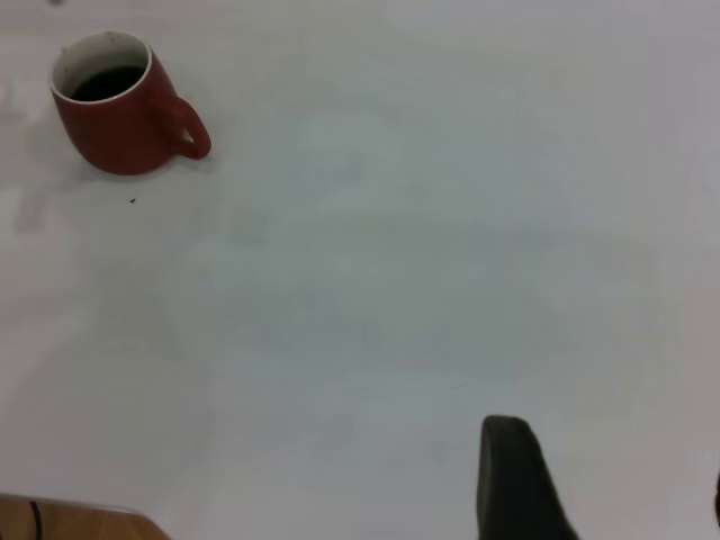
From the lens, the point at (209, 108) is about 556 millimeters away.
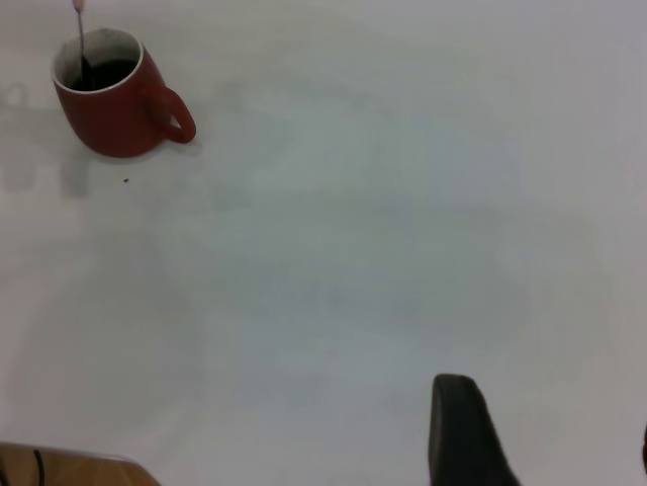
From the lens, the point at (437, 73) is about 569 millimeters away.
